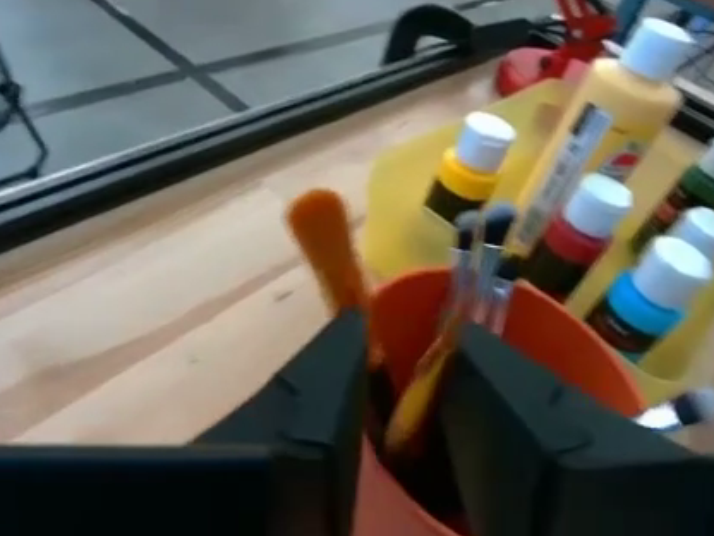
For someone facing the lens head-on, which arm, left or right, could reach the green bottle at x=709, y=182 without crossing their body? Answer in JSON.
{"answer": "left"}

Which edge of the photo, left or right, is the green bottle at x=709, y=182 farther from? Answer in JSON.
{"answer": "left"}

